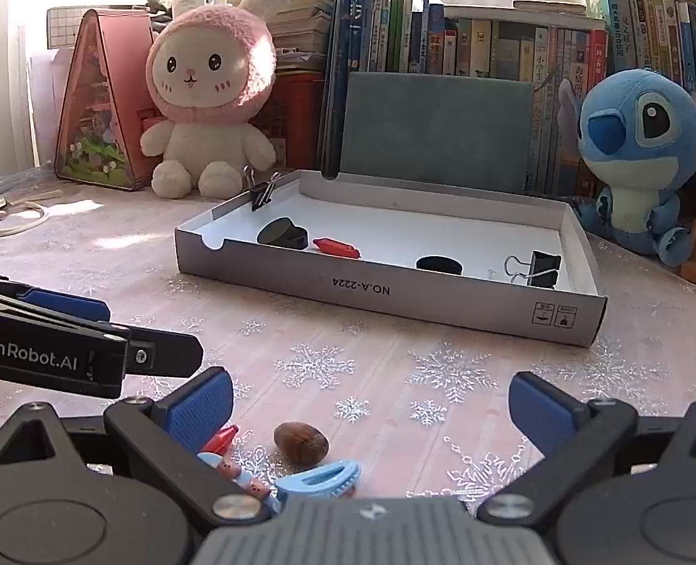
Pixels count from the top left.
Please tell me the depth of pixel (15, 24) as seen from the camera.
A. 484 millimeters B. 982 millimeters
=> A
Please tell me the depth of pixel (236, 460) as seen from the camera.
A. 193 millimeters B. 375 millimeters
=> A
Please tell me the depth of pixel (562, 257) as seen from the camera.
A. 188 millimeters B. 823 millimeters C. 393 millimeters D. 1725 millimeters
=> C
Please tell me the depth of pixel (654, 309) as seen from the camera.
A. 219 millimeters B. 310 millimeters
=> B
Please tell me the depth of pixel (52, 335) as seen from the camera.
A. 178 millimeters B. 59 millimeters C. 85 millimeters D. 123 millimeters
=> D
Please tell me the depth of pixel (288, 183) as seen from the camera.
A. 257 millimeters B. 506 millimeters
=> B
